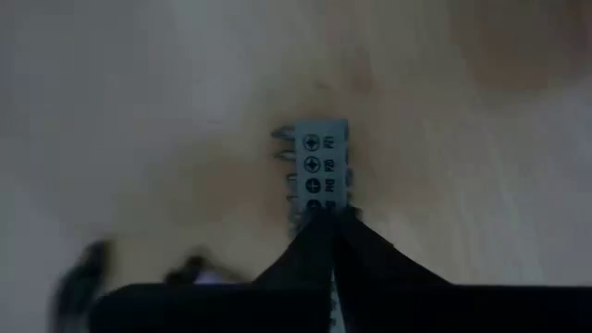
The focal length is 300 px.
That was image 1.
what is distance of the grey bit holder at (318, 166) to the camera 106 millimeters from the camera.
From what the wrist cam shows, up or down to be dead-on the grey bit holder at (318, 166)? In the picture, up.
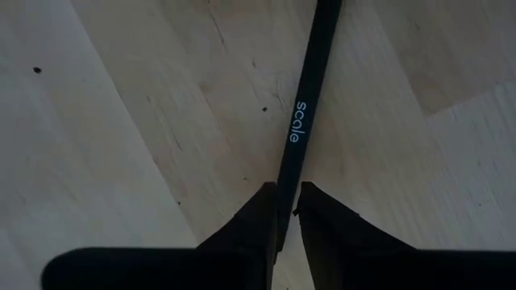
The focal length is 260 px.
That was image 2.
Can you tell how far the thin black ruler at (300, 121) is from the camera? The depth is 109 millimeters.
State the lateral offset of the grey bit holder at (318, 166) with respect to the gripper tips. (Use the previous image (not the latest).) About 4 millimeters to the left.
